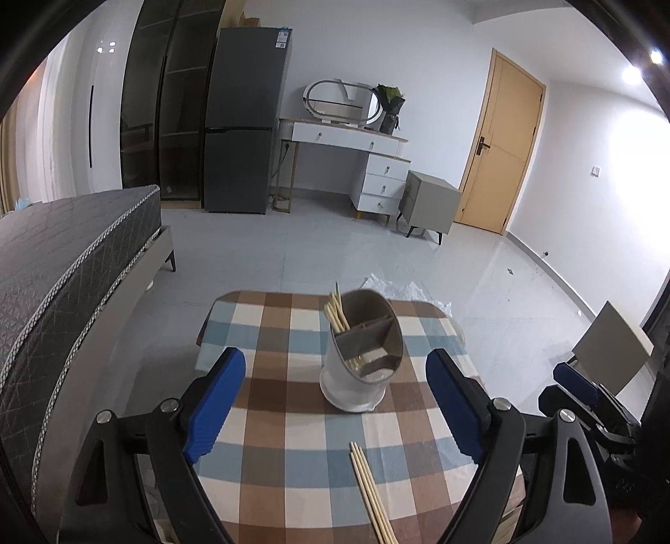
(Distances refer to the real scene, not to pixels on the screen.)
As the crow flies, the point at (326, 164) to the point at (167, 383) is 2.09 meters.
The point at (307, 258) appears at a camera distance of 1.44 meters.
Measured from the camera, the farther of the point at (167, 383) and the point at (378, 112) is the point at (378, 112).
